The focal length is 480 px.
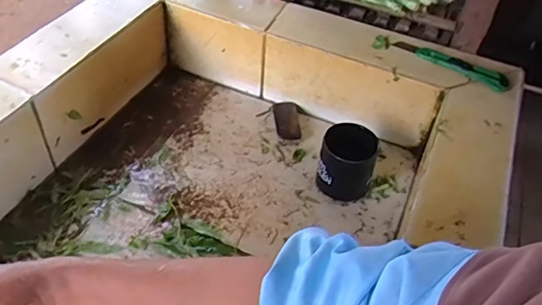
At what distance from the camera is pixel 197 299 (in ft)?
1.245

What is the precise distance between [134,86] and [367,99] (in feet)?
1.291

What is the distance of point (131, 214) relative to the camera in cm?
67.6

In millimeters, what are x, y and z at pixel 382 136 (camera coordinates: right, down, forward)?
(187, -27, 812)

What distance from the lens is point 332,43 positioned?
747mm

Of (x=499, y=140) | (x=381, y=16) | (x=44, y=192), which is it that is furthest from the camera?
(x=381, y=16)

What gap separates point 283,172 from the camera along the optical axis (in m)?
0.757

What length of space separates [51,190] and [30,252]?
0.101 meters

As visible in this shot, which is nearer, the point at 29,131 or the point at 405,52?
the point at 29,131

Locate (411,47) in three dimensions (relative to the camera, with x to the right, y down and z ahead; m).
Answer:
(0.219, -0.164, 0.757)

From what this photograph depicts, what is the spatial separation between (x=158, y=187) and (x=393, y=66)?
393mm

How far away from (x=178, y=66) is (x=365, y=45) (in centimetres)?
34.9

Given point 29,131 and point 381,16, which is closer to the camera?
point 29,131

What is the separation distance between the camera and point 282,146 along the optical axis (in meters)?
0.789

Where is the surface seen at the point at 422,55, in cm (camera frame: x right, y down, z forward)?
(22.9, -14.7, 73.6)

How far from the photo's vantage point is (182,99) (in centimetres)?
85.8

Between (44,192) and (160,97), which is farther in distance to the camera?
(160,97)

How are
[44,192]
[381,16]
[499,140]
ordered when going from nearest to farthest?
[499,140]
[44,192]
[381,16]

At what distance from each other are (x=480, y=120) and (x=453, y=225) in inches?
7.38

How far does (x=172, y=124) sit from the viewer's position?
818 millimetres

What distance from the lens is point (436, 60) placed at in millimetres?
727

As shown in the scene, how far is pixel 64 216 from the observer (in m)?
0.662

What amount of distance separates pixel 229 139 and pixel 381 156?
25.1 cm
